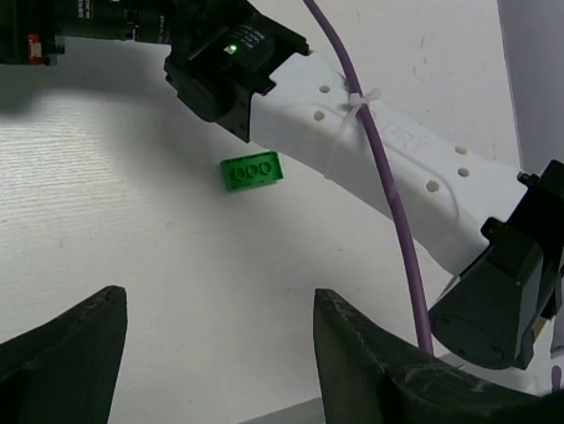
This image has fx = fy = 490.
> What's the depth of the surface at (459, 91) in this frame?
It's roughly 69.6 centimetres from the lens.
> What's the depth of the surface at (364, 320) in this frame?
It's roughly 11.3 centimetres from the lens.
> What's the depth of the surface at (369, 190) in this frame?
It's roughly 33.7 centimetres from the lens.
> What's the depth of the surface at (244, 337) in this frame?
It's roughly 49.1 centimetres from the lens.
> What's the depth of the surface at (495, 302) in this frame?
It's roughly 30.5 centimetres from the lens.
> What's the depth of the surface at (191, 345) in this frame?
It's roughly 46.2 centimetres from the lens.
